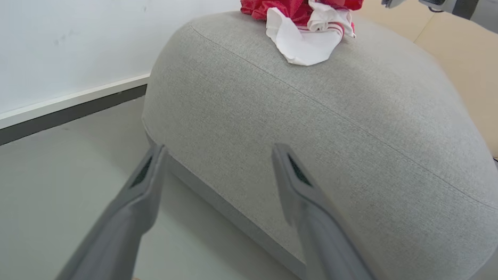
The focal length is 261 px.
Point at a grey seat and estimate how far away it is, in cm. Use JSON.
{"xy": [351, 130], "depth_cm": 32.3}
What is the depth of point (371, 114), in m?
0.33
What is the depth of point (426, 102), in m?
0.38
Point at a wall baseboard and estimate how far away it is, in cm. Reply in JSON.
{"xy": [6, 126], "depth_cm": 48.7}
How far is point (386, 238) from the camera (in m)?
0.31
